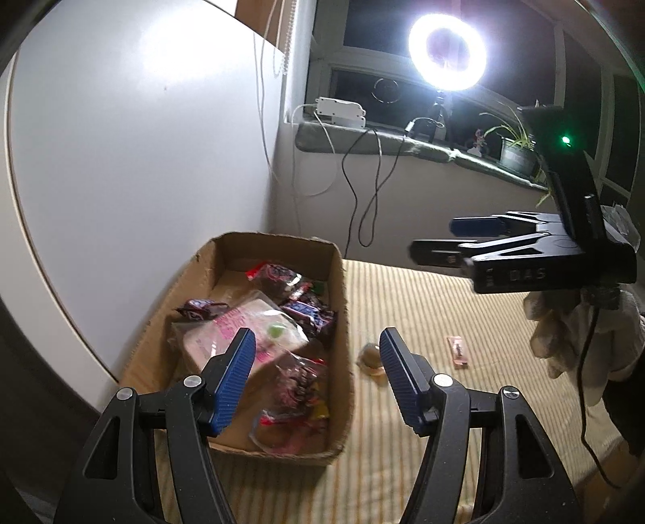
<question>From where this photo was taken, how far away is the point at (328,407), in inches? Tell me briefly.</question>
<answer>Around 7.8 inches.</answer>
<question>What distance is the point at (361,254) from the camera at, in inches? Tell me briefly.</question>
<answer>Depth: 29.5 inches.</answer>
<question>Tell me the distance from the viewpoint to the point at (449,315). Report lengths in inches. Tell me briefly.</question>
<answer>The camera is 12.6 inches from the point at (449,315).</answer>
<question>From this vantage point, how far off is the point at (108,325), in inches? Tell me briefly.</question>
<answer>I'd say 6.1 inches.</answer>
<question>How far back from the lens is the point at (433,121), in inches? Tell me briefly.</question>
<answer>The point at (433,121) sits about 23.6 inches away.</answer>
